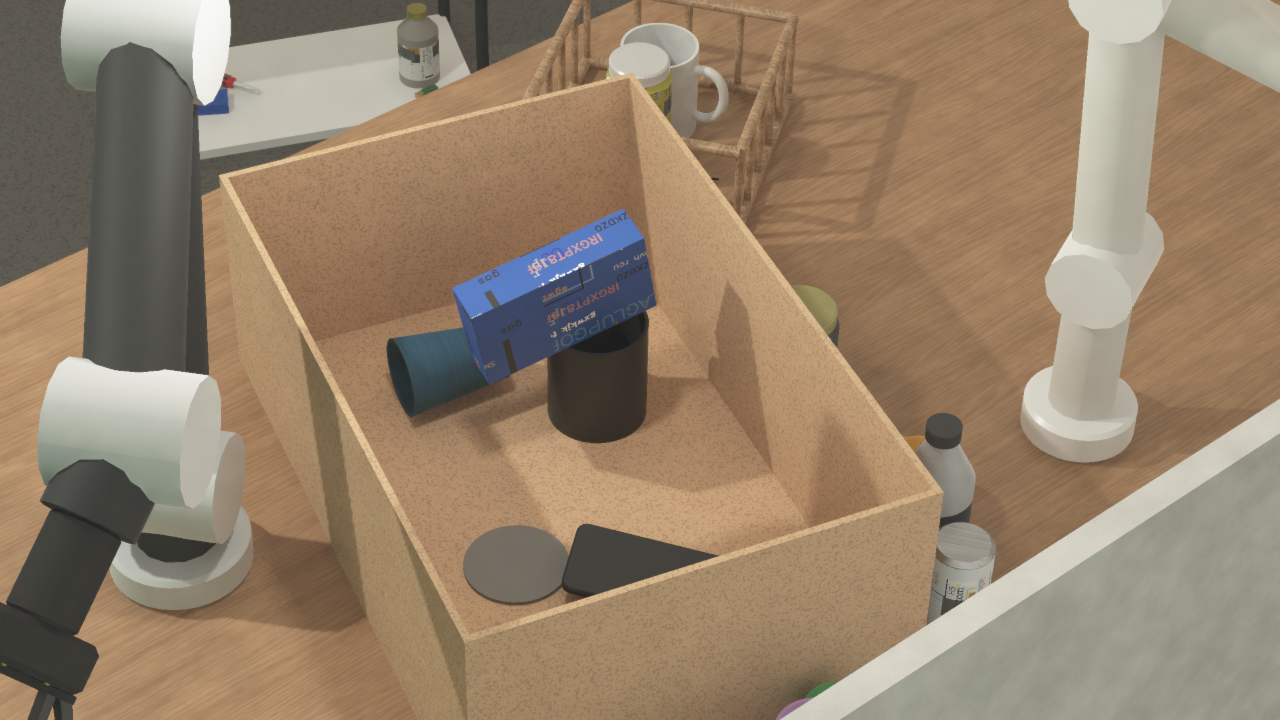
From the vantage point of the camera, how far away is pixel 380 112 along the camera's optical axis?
4.088 metres

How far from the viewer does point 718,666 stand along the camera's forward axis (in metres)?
2.100

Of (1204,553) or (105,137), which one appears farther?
(105,137)

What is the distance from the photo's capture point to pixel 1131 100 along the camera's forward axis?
85.75 inches

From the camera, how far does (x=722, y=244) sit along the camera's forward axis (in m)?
2.365

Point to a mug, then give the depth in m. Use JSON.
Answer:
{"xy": [601, 383], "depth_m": 2.375}

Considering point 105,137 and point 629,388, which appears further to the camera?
point 629,388

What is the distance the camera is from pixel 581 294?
2.317m

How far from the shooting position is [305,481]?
236.1 cm

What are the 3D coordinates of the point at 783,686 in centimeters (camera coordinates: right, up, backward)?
(11.6, -26.4, -215.3)

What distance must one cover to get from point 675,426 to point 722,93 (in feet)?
1.436

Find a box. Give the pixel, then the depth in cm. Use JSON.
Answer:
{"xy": [556, 296], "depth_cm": 230.3}

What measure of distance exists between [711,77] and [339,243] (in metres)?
0.471

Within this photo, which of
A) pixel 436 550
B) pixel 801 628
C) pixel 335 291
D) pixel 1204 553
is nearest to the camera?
pixel 1204 553

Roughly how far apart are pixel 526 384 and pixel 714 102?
1.587ft

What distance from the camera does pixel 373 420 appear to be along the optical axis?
2442mm

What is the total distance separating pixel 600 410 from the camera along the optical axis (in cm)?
239.7

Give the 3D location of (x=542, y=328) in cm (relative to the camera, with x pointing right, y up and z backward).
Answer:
(-8.5, 2.7, -232.4)

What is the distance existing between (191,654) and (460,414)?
362 mm
